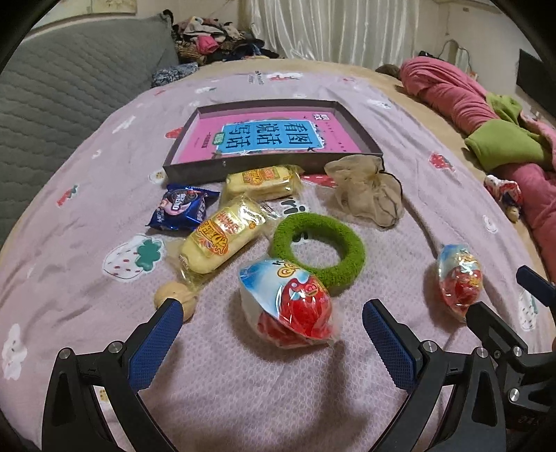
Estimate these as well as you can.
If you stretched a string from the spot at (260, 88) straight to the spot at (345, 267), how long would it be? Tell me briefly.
Between the spot at (260, 88) and the spot at (345, 267), the distance is 580 millimetres.
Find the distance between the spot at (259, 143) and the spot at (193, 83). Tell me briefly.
From the spot at (259, 143) to the spot at (193, 83) it is 602 millimetres.
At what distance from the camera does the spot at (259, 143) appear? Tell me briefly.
The depth of the spot at (259, 143) is 318 millimetres.
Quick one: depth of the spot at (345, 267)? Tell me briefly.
Relative to the camera, the spot at (345, 267) sits at a depth of 155 millimetres.
